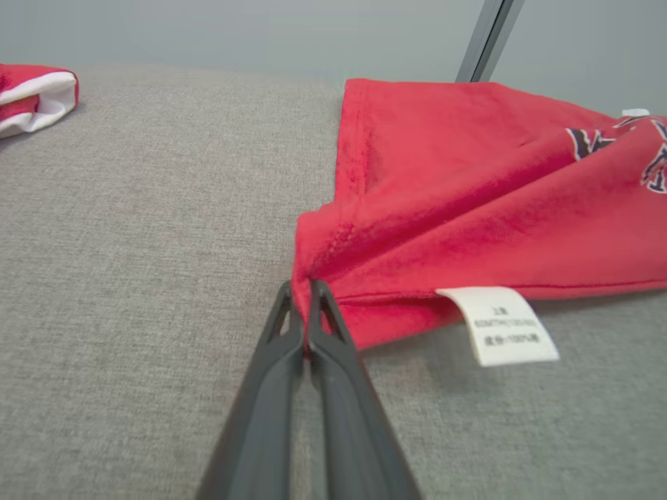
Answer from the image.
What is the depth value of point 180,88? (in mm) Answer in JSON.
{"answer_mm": 275}
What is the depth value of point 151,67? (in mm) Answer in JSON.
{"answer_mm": 317}
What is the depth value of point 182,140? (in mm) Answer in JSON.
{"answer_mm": 210}
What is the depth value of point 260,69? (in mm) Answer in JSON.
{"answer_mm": 601}
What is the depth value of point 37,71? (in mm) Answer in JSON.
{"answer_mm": 213}
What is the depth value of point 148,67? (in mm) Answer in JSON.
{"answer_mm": 316}
